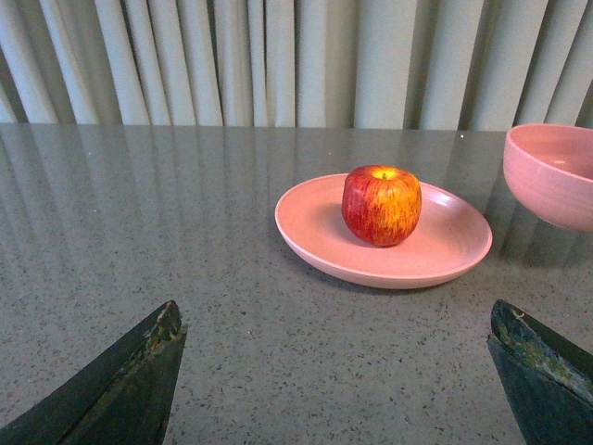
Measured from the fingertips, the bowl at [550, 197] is 25.6 cm away.
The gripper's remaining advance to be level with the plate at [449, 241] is 20.9 cm.
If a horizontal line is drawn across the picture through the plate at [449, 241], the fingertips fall below it.
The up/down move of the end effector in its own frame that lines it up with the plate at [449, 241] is 11.1 cm down.
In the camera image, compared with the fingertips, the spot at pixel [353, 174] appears higher.
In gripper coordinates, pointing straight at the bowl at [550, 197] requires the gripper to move down.
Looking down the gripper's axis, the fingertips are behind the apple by 18.6 cm.
